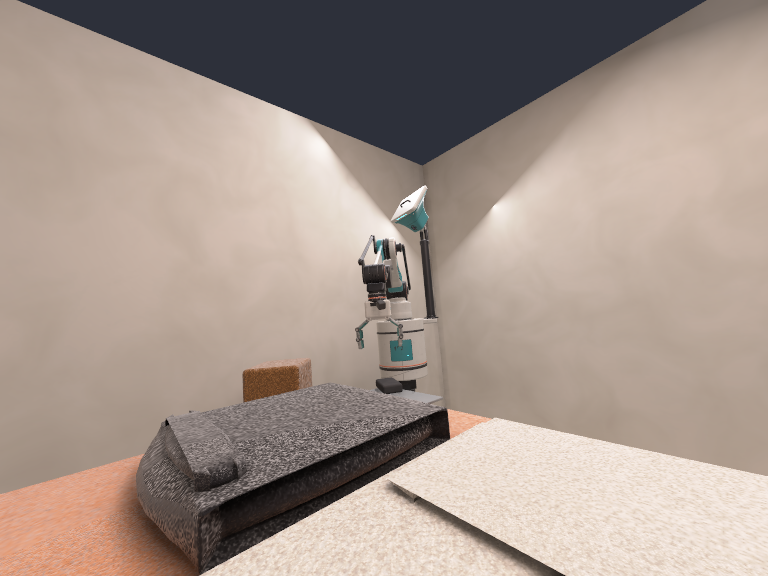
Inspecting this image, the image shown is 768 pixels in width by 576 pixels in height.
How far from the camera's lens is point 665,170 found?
172.7cm

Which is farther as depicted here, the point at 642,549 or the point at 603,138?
the point at 603,138

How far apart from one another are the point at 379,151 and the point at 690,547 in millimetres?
2928

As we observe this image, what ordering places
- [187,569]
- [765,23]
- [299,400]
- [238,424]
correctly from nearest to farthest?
[187,569] < [238,424] < [299,400] < [765,23]

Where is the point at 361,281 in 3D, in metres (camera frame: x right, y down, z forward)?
(-0.184, -0.053, 2.426)

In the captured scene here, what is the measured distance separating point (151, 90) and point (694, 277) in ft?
10.412

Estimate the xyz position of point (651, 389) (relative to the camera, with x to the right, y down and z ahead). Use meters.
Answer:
(1.595, 0.605, 1.769)

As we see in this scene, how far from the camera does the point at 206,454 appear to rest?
0.434 meters

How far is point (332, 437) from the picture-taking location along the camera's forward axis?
0.511 m

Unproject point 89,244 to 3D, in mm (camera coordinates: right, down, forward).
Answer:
(-1392, -206, 1402)

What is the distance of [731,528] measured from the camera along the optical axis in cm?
26.1

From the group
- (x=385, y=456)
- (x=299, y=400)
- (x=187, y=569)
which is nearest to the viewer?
(x=187, y=569)

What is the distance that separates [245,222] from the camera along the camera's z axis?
1883 mm

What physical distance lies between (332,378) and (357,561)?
6.392ft

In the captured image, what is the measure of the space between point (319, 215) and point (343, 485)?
2.018 m

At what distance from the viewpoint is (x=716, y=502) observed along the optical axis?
11.58 inches

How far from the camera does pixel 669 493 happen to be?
0.313m

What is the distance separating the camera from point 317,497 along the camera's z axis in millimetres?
442

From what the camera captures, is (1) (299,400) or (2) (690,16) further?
(2) (690,16)

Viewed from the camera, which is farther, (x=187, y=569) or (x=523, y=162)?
(x=523, y=162)

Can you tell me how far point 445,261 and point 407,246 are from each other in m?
0.410

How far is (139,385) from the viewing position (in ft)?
4.774

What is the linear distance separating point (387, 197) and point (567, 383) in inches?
81.81
